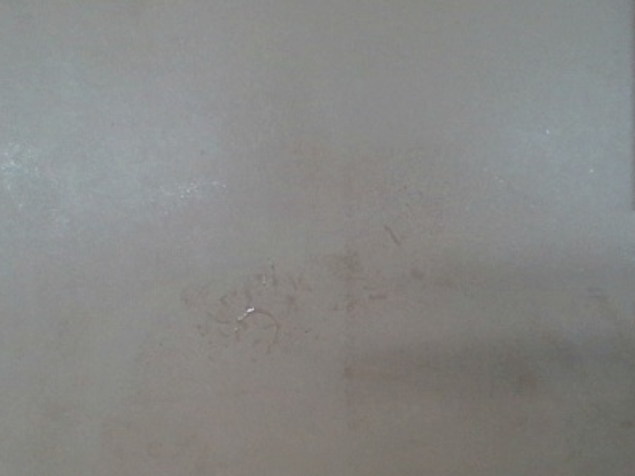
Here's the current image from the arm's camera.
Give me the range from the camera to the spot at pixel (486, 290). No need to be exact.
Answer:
Maybe 24 inches.
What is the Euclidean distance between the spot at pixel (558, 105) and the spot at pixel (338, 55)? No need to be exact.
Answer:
My estimate is 8 inches.
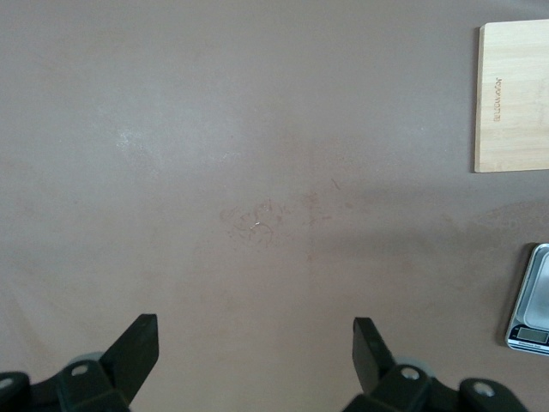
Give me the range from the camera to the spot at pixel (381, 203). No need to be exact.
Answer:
Maybe 23 inches.
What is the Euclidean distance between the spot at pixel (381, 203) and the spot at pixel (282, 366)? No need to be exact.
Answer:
My estimate is 14 inches.
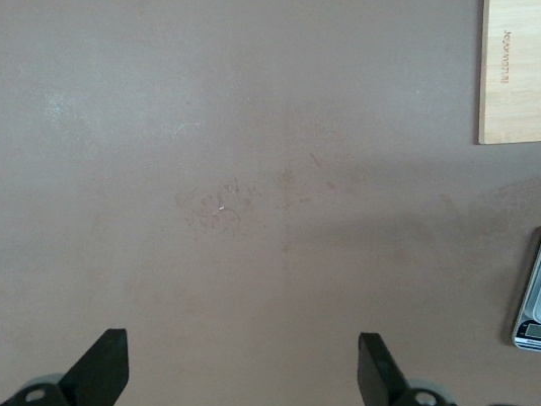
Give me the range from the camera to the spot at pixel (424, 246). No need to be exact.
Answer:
Maybe 24 inches.
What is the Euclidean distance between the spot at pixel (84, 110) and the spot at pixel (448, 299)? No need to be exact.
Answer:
My estimate is 24 inches.
